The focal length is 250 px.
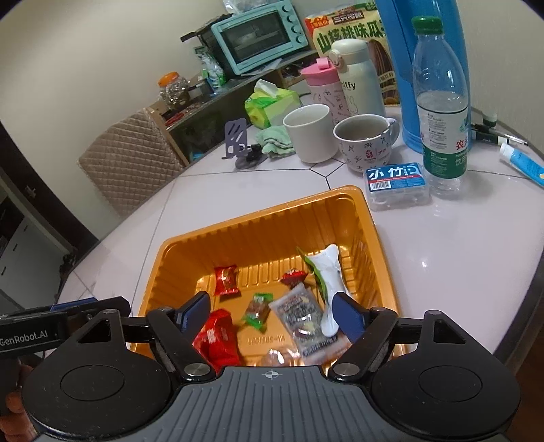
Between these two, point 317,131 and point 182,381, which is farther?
point 317,131

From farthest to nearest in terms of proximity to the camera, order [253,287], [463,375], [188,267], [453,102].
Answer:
[188,267]
[253,287]
[453,102]
[463,375]

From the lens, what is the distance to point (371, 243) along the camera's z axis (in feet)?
0.706

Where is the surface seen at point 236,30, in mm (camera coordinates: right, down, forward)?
(-168, -969, 908)

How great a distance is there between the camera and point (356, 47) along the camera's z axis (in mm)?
308

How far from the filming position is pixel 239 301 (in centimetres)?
31.2

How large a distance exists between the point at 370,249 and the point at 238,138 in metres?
0.386

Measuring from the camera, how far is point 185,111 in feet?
3.272

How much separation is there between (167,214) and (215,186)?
0.422 feet

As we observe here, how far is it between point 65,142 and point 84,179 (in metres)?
0.255

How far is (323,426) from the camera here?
3.9 cm

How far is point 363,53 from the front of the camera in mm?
315

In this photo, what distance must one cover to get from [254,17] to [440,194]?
1.196m

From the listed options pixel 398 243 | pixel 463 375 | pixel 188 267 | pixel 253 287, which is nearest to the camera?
pixel 463 375

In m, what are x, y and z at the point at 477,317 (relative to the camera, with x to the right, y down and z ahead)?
(0.206, 0.083, 0.183)

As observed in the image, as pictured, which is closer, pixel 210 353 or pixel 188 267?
pixel 210 353

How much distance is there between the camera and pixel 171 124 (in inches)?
37.36

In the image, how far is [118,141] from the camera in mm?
994

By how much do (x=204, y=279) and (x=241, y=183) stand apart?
219 mm

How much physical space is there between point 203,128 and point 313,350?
1.412 metres

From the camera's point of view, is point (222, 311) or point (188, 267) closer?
point (222, 311)

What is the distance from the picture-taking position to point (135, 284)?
0.426 metres

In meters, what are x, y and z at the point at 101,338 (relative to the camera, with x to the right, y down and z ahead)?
(-0.060, 0.036, 0.069)
